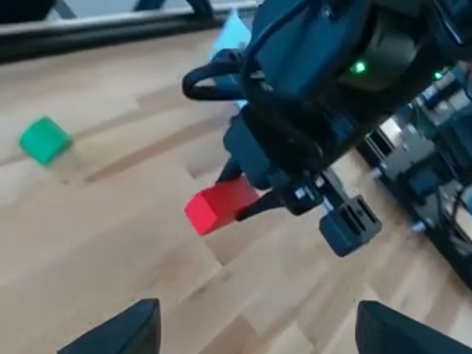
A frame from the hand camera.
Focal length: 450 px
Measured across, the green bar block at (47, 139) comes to 3.3cm.
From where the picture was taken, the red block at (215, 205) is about 35.4cm away.
